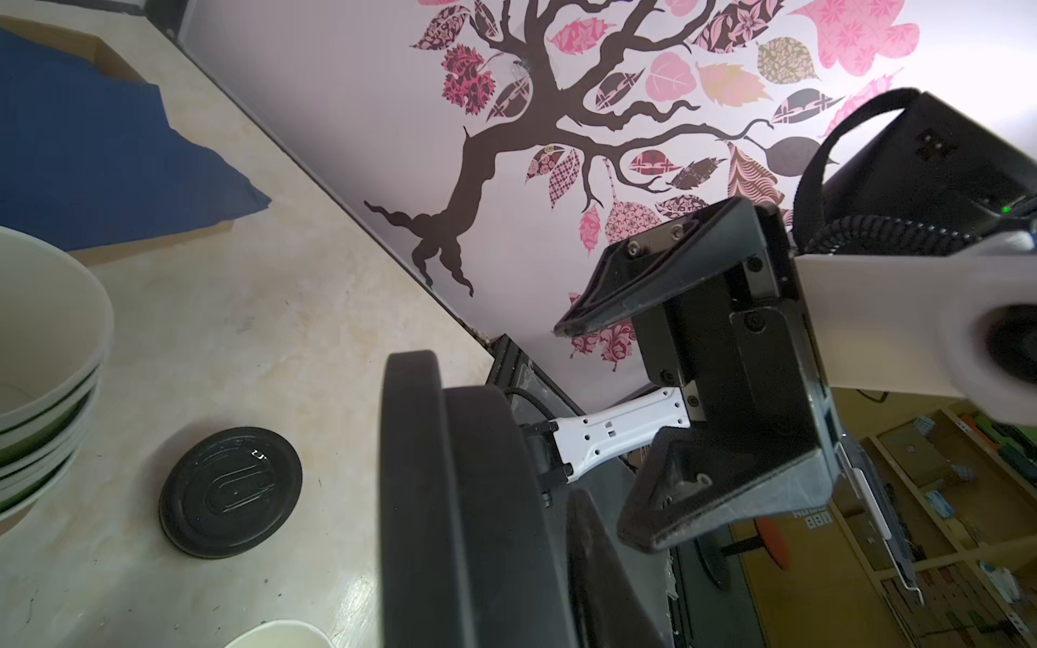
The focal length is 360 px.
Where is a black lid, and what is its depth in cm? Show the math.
Position in the image: (232, 487)
Edge pixels: (189, 451), (271, 534)
Apparent size = √((271 − 189)² + (534 − 451)²) = 117 px
Actual size ≈ 8.8 cm
Distance = focal length × actual size / apparent size = 360 × 8.8 / 117 = 27.1 cm
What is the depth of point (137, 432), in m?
0.292
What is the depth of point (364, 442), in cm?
42.7
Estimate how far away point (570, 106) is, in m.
0.555
